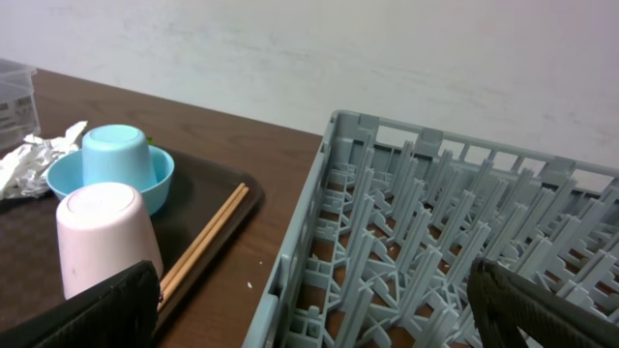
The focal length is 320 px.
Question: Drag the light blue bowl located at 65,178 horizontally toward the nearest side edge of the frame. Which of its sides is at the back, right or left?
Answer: right

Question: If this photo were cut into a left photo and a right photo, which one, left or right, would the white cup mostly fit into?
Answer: left

